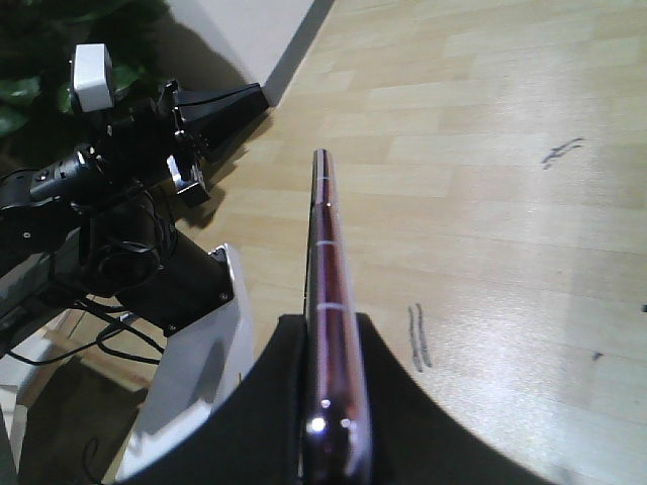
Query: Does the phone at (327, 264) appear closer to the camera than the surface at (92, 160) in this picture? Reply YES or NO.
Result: YES
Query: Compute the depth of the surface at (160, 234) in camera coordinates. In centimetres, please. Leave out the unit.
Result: 45.8
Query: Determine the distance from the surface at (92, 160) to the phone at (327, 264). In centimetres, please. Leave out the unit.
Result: 35.2
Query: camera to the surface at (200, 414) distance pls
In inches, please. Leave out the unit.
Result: 19.1
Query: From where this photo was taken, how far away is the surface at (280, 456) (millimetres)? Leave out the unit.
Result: 44
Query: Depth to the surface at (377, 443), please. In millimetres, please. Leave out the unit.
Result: 68
